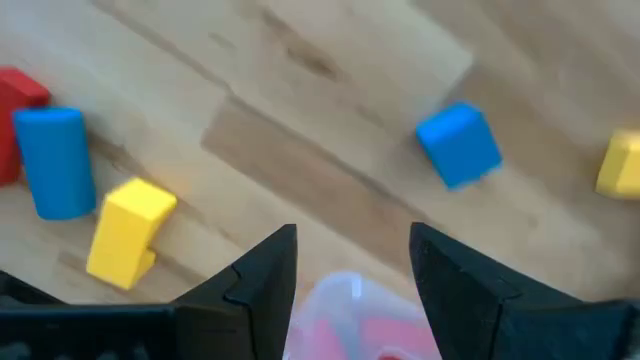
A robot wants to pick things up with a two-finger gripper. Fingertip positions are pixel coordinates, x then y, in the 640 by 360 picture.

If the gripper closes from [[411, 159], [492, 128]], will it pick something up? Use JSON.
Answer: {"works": true}

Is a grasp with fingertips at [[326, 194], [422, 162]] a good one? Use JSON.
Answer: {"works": false, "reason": "finger_hits_object"}

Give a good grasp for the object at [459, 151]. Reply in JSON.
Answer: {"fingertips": [[406, 163], [495, 117]]}

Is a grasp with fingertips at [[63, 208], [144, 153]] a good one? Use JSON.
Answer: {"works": false, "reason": "slips"}

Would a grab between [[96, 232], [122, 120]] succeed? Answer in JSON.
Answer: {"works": false, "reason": "slips"}

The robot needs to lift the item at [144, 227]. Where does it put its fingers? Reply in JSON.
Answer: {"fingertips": [[100, 162], [194, 244]]}

